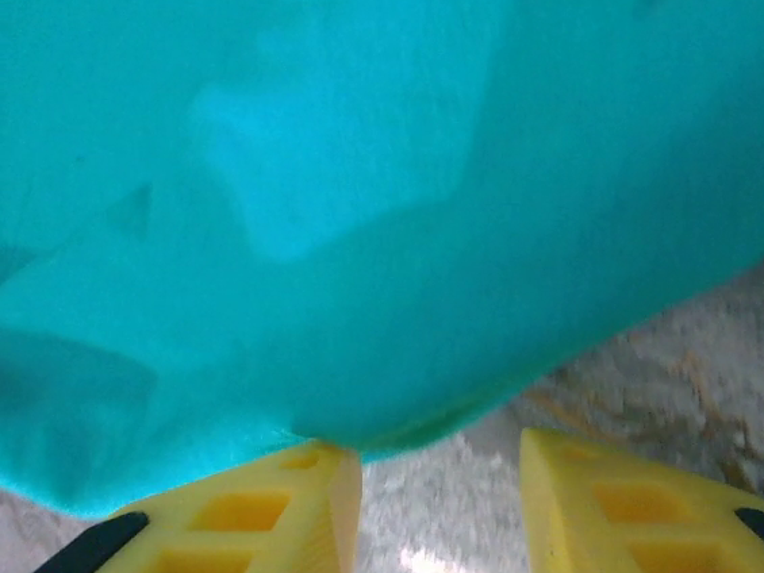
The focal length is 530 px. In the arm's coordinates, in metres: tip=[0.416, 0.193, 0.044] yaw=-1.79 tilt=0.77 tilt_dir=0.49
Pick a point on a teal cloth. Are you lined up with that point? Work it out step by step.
Teal cloth: at (334, 181)
Where the gripper would land if it went straight down: (502, 428)
Gap right in the picture ≈ -0.037 m
Gap up in the picture ≈ 0.058 m
Picture right, in the arm's axes = (cos(yaw), sin(yaw)) = (cos(-1.79), sin(-1.79)) = (-0.217, -0.976)
Picture up, in the arm's axes = (-sin(yaw), cos(yaw)) = (0.976, -0.217)
Move = gap right · picture right + gap up · picture up = -0.037 · (-0.217, -0.976) + 0.058 · (0.976, -0.217) = (0.065, 0.024) m
Target = tip + move = (0.416, 0.193) + (0.065, 0.024) = (0.481, 0.217) m
Length of the move = √(0.065² + 0.024²) = 0.069 m
Lined up (within 0.02 m)? 0.069 ≥ 0.02, so no
